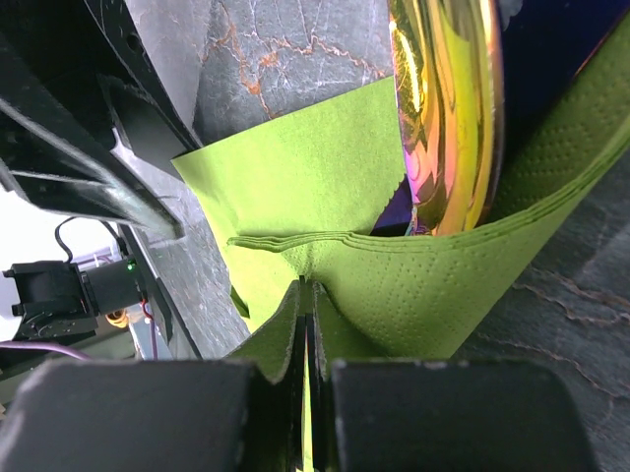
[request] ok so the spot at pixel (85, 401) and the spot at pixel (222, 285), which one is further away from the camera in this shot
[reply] The spot at pixel (222, 285).
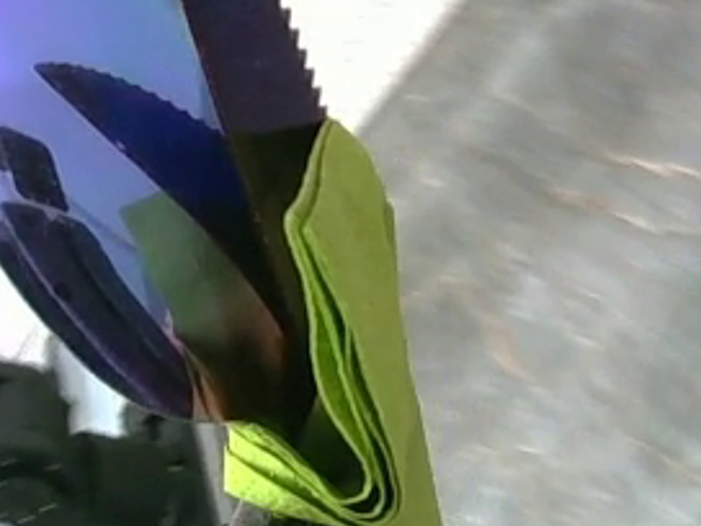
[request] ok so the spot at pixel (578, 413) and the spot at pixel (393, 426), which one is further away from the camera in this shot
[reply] The spot at pixel (578, 413).
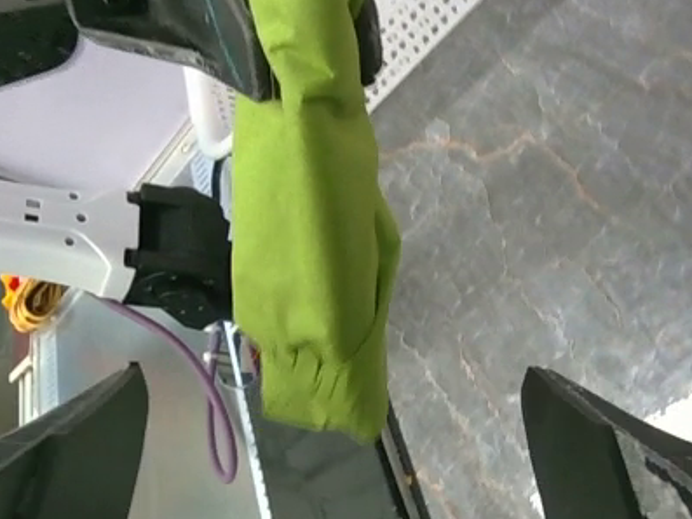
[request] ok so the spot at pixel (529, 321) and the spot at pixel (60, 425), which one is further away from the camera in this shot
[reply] The spot at pixel (529, 321).
